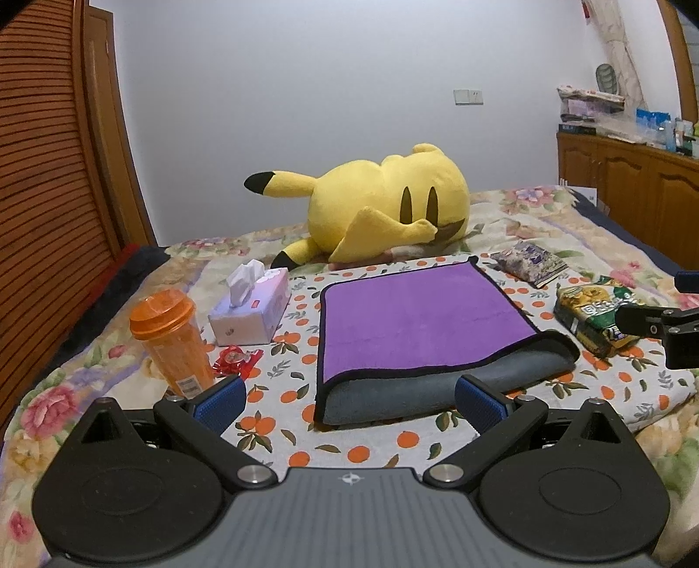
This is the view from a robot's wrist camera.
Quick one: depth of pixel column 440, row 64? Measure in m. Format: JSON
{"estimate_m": 1.395}
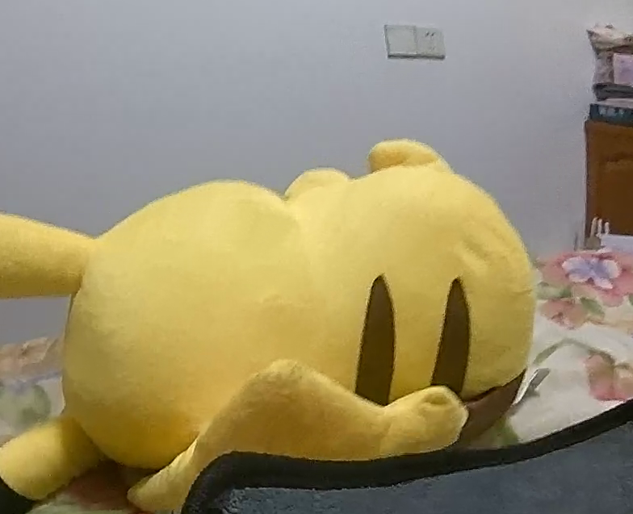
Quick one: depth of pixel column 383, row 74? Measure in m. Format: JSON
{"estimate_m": 1.565}
